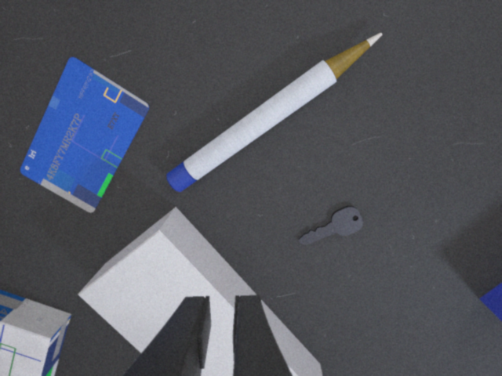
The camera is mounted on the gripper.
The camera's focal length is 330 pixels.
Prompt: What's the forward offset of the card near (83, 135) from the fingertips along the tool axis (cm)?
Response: Estimated 12.3 cm.

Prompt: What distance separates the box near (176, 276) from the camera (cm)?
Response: Around 19.5 cm.

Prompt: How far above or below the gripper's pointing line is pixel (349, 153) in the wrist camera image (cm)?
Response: Offset is 2.7 cm up.

